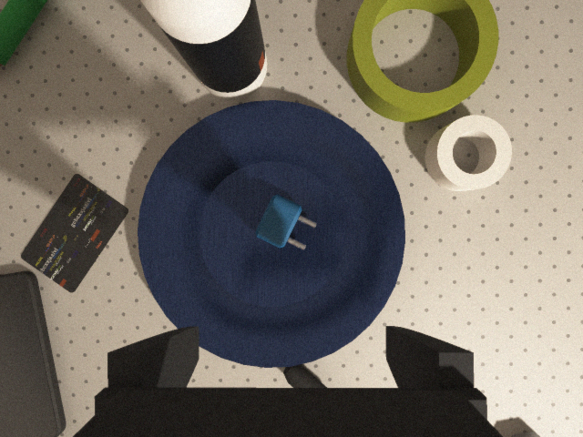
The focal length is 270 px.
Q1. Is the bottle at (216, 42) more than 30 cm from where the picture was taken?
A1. nope

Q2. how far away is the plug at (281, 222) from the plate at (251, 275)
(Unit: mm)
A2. I'd say 53 mm.

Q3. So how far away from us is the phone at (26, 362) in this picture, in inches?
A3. The depth is 8.8 in.

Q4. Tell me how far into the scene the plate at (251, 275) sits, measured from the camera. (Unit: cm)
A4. 22.2 cm.

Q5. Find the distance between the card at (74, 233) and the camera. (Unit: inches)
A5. Depth: 8.9 in.

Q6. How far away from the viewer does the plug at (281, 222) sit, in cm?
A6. Maybe 20.3 cm.

